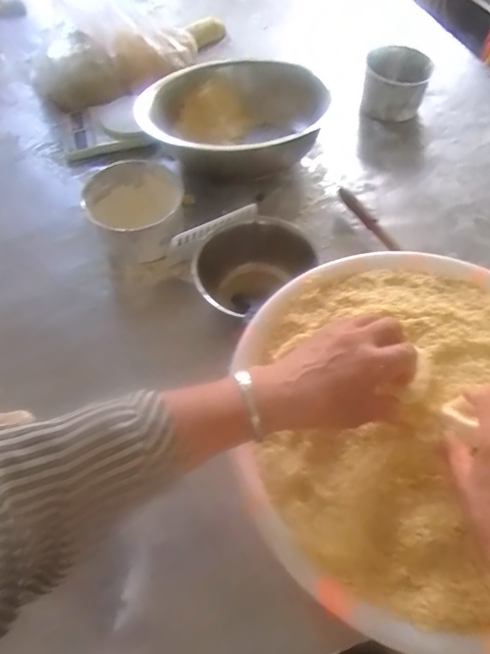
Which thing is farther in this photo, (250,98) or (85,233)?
(250,98)

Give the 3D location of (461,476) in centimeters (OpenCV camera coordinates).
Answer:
(17.0, 11.7, 32.8)

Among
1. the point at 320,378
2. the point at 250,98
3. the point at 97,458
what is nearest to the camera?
the point at 97,458

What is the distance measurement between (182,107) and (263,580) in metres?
0.84

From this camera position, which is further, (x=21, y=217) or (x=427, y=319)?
(x=21, y=217)

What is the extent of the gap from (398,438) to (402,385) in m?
0.05

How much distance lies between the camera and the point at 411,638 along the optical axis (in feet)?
1.07

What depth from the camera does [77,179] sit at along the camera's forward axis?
2.727 ft

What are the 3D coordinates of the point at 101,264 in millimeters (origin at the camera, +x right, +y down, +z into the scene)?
(-226, -100, 700)

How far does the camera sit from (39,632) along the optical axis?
17.24 inches

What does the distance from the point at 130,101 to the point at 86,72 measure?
0.12 meters

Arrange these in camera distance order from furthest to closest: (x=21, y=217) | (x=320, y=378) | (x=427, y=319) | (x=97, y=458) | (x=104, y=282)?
(x=21, y=217) > (x=104, y=282) > (x=427, y=319) > (x=320, y=378) > (x=97, y=458)

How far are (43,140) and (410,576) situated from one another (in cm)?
98.0

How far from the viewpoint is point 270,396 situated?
13.88 inches

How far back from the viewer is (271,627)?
17.65 inches

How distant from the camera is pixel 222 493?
505mm

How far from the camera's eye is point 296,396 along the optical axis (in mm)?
353

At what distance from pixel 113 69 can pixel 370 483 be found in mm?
937

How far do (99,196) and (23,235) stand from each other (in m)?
0.16

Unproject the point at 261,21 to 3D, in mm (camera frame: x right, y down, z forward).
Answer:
(53, -952, 1332)

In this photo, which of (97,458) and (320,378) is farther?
(320,378)

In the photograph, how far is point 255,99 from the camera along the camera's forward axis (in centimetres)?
85.8

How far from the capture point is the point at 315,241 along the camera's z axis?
0.71m
